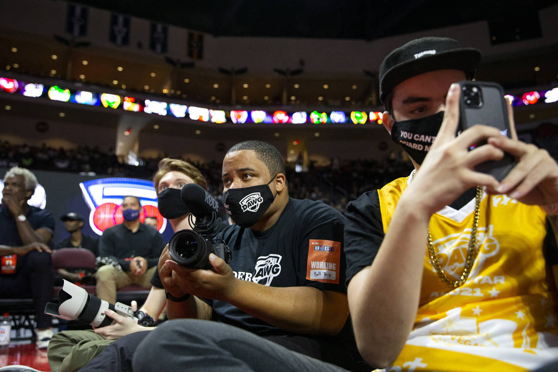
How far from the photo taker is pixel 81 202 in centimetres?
894

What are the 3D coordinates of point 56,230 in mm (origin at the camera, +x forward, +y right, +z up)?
(8799, -4846, -977)

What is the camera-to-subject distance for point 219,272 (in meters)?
1.28

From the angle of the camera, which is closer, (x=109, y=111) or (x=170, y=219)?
(x=170, y=219)

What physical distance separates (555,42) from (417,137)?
75.3 feet

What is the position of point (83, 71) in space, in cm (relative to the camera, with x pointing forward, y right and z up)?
(2062, -1000, 585)

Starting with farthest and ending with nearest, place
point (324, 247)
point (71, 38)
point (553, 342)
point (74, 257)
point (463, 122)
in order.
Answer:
point (71, 38) > point (74, 257) > point (324, 247) > point (553, 342) > point (463, 122)

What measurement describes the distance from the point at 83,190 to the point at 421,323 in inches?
365

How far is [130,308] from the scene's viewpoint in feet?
5.81

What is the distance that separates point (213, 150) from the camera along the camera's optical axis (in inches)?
917

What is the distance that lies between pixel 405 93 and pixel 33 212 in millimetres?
4198

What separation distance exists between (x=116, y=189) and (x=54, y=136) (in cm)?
1345

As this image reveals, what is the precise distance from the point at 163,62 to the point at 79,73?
4254mm

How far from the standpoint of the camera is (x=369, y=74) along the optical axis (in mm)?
21614

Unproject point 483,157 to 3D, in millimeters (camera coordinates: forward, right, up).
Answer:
(673, 345, 48)

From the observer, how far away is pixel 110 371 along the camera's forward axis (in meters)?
1.32

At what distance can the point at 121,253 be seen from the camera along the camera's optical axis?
4.37 m

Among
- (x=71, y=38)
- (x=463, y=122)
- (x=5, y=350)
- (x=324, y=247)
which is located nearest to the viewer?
(x=463, y=122)

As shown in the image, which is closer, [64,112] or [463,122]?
[463,122]

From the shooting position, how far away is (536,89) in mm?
19036

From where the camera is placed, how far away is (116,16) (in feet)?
64.5

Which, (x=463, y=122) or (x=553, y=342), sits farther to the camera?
(x=553, y=342)

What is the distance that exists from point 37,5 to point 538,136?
78.2 feet
